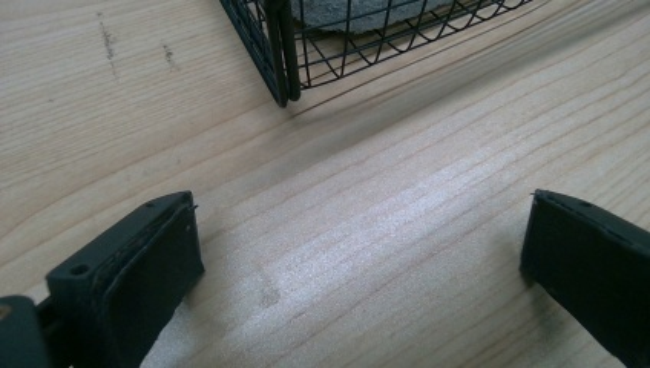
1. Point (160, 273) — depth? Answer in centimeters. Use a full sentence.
The estimated depth of point (160, 273) from the camera is 6.9 cm.
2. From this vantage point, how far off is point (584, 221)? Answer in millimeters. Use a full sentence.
Relative to the camera, point (584, 221) sits at a depth of 68 mm.
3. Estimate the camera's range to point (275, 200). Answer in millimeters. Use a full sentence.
The camera sees point (275, 200) at a depth of 106 mm.
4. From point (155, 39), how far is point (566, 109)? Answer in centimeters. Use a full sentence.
Point (155, 39) and point (566, 109) sit about 16.3 cm from each other.
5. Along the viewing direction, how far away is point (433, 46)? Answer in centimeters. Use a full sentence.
Point (433, 46) appears at a camera distance of 13.5 cm.
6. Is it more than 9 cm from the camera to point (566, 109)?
Yep.
